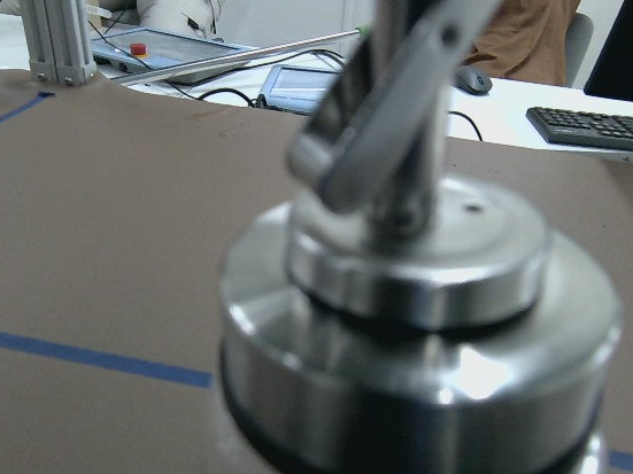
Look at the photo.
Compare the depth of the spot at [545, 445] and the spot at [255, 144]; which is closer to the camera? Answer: Closer: the spot at [545, 445]
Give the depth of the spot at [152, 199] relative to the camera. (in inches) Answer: Roughly 16.8 inches from the viewpoint.
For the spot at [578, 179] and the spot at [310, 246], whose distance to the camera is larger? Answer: The spot at [578, 179] lies farther out.
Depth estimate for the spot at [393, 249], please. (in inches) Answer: 5.4 inches from the camera.
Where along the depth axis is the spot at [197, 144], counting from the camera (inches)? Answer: It's about 20.7 inches away.
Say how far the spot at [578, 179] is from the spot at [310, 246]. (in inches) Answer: Estimated: 18.6 inches.
